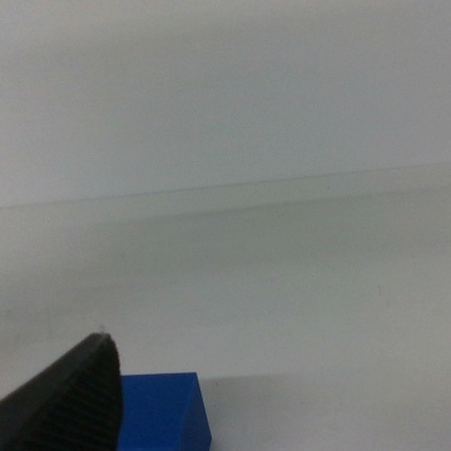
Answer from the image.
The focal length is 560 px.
[request] Give the sideways, vertical and forward/back distances from the fingertips to the blue cube. I need it in centimetres.
[reply] left 5.2, down 11.3, forward 12.5
